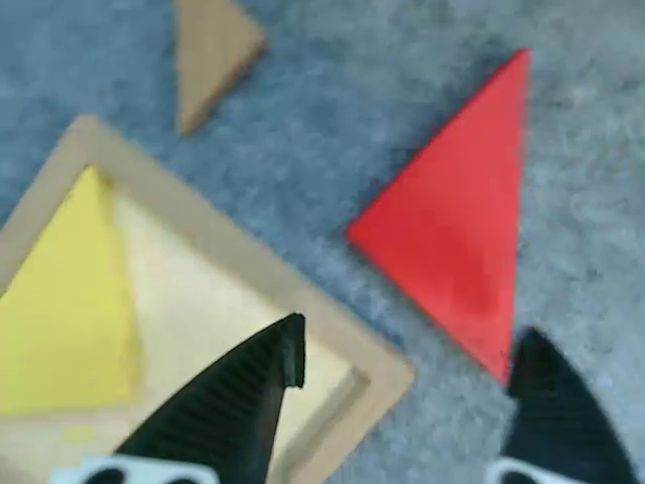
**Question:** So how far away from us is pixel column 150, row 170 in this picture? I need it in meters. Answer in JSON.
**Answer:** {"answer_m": 0.126}

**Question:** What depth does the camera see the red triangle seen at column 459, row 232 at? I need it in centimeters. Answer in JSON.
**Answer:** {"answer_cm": 13.1}

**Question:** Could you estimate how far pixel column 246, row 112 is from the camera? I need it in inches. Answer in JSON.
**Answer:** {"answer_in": 5.2}

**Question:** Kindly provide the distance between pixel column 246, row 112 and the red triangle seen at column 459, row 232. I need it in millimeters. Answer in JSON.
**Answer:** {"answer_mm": 71}

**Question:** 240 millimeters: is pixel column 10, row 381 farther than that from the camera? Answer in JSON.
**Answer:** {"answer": false}

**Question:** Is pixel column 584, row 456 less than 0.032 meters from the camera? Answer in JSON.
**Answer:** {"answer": false}

